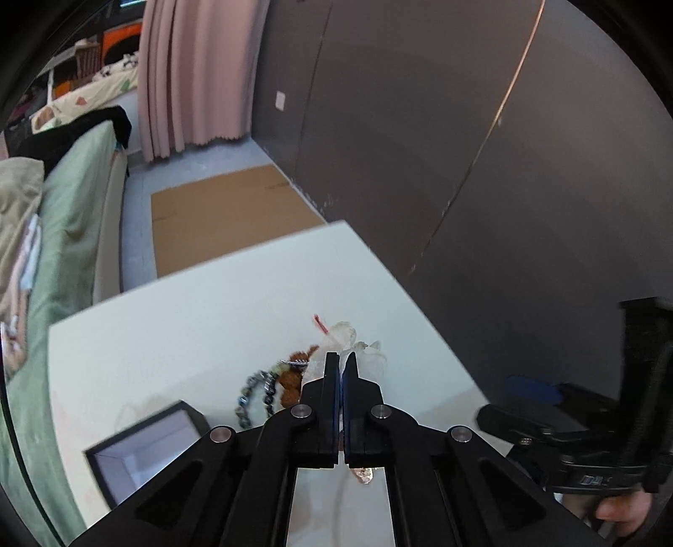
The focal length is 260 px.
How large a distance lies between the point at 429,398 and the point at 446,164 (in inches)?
20.80

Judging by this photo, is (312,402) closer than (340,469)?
Yes

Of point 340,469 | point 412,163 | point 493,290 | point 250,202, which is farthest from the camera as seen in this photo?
point 250,202

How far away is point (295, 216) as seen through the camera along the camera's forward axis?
1033 millimetres

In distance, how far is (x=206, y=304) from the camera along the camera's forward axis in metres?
0.242

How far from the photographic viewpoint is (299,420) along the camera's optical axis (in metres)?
0.074

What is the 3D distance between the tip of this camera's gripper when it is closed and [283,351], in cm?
11.7

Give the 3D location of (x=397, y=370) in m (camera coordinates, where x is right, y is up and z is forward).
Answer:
(0.058, -0.077, 0.243)

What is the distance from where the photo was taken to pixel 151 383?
18.2 cm

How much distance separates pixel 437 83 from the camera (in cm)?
43.0

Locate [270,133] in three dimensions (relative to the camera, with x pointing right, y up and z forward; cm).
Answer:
(-37.7, 87.4, 119.7)

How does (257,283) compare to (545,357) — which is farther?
(545,357)

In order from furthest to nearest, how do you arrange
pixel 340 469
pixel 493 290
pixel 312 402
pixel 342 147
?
1. pixel 342 147
2. pixel 493 290
3. pixel 340 469
4. pixel 312 402

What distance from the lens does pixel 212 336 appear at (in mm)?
225

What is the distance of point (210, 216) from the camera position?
3.090ft

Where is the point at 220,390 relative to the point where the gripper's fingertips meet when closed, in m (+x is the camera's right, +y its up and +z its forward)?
(-0.103, -0.051, 0.068)

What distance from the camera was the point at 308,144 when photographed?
3.121 ft

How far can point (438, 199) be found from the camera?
1.916 ft

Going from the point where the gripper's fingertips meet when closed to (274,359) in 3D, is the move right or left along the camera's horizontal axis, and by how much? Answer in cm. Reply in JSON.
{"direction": "left", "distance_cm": 5.9}

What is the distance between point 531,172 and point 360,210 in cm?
57.7

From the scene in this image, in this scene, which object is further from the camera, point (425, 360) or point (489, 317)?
point (489, 317)

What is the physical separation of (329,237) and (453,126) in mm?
429

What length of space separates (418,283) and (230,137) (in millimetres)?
1417

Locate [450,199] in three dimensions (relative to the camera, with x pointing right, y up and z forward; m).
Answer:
(0.269, 0.223, 0.555)

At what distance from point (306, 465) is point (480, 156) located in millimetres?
600

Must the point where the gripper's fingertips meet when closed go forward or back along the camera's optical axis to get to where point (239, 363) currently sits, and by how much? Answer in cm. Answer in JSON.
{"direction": "forward", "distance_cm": 8.6}

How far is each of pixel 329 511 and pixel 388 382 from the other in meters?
0.134
